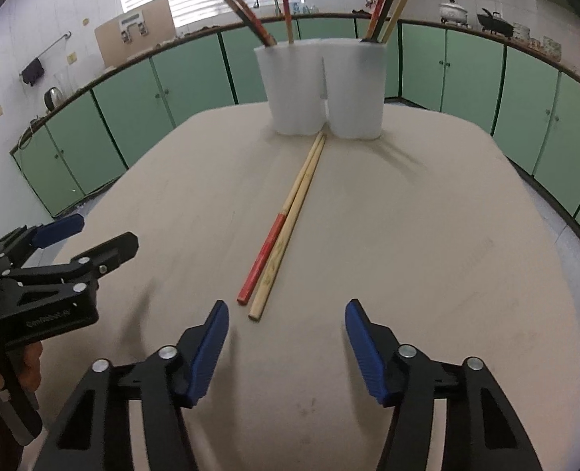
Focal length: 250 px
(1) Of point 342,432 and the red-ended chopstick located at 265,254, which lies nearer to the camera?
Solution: Point 342,432.
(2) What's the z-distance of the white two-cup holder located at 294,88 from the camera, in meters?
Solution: 0.248 m.
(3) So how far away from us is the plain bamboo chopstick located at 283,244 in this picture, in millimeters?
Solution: 173 mm.
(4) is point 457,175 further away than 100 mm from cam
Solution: Yes.
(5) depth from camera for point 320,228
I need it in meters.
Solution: 0.183 m.
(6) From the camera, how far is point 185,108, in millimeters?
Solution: 1302 mm.
